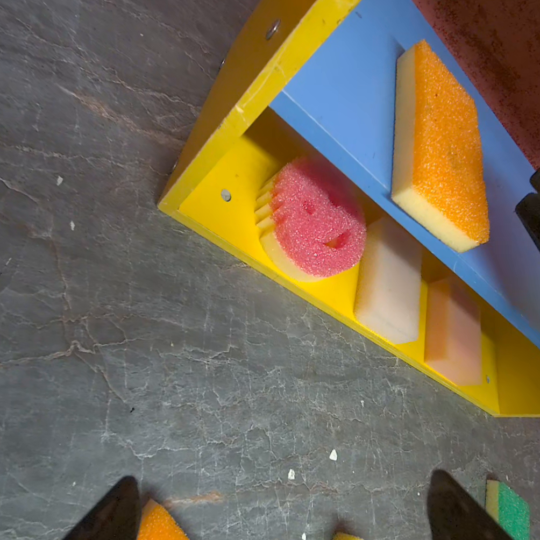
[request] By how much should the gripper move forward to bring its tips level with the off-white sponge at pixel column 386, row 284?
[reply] 0.262m
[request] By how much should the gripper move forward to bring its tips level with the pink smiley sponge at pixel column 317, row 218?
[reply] 0.236m
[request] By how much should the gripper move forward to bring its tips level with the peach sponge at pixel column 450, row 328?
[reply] 0.286m
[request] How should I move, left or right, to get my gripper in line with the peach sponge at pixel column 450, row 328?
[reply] Right
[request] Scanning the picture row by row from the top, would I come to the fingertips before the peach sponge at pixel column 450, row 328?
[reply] No
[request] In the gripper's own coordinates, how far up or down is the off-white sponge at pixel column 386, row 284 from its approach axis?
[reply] 0.074m down
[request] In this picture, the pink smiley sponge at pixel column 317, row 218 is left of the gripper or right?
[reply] Right
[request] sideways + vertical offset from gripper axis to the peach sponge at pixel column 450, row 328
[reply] 0.194m right and 0.138m down
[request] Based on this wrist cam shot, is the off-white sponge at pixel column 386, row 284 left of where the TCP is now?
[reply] No
